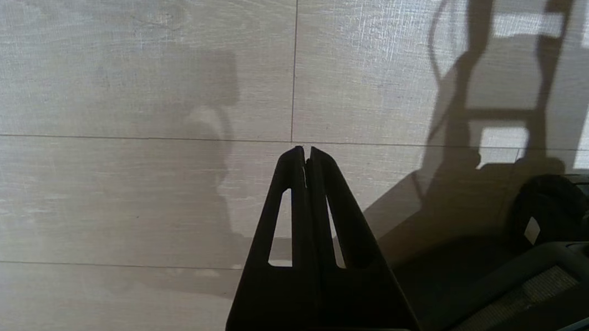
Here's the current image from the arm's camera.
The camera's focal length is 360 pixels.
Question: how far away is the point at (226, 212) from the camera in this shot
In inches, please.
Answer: 19.2

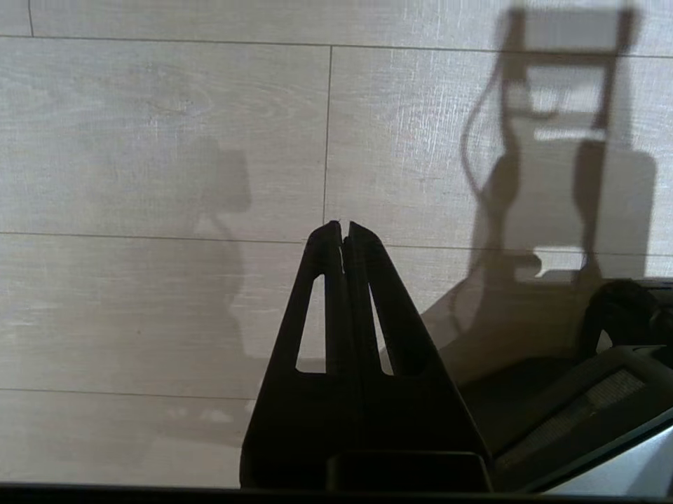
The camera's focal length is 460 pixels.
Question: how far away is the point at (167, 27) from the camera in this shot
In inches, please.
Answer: 16.8

